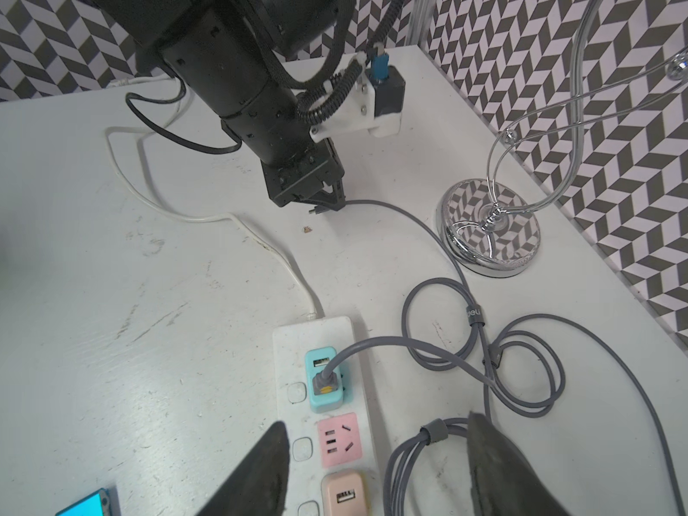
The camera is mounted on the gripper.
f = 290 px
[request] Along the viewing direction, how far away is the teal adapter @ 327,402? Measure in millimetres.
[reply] 232 mm.
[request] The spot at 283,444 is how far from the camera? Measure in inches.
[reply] 3.5 in.
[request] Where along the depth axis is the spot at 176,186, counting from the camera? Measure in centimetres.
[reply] 38.6 cm.
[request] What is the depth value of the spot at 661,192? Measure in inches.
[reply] 13.2 in.
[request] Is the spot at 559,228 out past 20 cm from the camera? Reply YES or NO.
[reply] YES.
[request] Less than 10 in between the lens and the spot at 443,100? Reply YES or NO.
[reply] NO.
